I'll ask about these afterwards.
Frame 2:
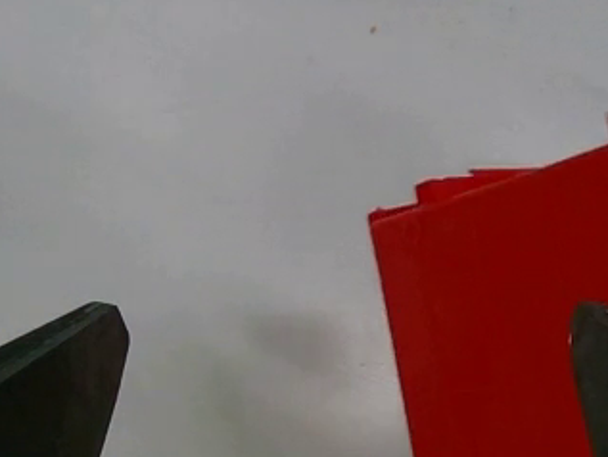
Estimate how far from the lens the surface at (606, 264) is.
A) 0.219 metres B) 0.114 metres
A) 0.219 metres
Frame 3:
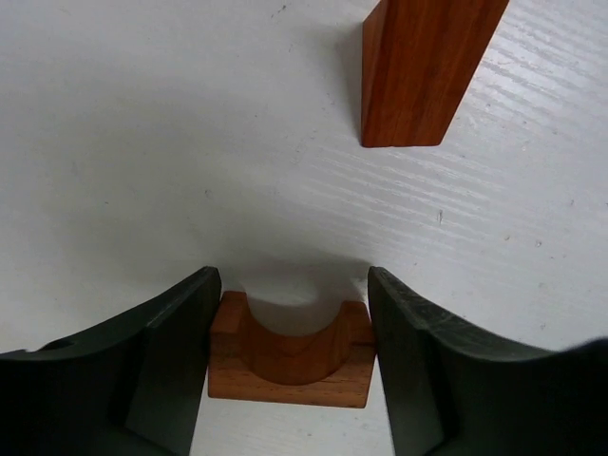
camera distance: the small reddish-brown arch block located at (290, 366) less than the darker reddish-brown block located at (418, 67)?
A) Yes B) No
B) No
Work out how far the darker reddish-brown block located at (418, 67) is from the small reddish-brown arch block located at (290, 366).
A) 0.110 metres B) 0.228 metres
A) 0.110 metres
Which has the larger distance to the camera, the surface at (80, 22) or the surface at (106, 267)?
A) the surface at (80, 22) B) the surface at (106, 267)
B) the surface at (106, 267)
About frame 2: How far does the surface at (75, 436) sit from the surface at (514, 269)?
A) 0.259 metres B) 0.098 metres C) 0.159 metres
C) 0.159 metres
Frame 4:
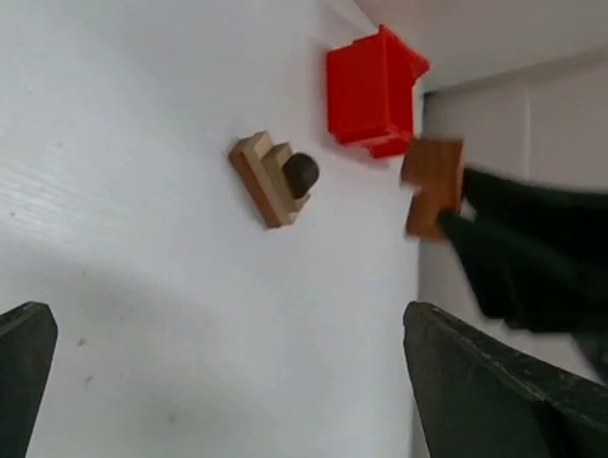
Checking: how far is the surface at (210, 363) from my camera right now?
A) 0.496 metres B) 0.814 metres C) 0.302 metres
A) 0.496 metres
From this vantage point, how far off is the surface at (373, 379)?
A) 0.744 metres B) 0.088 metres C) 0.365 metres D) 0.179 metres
A) 0.744 metres
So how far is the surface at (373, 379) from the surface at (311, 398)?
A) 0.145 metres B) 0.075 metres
A) 0.145 metres
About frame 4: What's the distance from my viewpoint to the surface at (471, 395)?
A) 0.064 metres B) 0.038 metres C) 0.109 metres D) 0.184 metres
C) 0.109 metres
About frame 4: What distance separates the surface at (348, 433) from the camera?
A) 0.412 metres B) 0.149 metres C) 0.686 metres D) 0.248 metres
C) 0.686 metres
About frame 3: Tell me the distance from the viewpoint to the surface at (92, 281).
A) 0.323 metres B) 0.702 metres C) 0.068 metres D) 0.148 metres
D) 0.148 metres
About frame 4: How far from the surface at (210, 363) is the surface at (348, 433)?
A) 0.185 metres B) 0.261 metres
B) 0.261 metres
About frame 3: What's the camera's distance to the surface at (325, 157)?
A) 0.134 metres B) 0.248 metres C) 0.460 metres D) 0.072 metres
A) 0.134 metres
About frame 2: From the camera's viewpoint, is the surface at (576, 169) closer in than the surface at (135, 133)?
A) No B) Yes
B) Yes
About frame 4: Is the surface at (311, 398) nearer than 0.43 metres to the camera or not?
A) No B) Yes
A) No
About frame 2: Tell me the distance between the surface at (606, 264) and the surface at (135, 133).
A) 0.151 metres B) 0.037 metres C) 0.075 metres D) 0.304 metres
D) 0.304 metres
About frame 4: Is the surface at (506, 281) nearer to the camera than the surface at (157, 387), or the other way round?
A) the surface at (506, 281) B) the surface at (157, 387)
A) the surface at (506, 281)
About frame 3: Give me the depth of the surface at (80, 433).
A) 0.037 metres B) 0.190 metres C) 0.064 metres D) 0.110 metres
C) 0.064 metres
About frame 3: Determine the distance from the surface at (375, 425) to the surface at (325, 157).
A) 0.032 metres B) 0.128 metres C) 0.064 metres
B) 0.128 metres
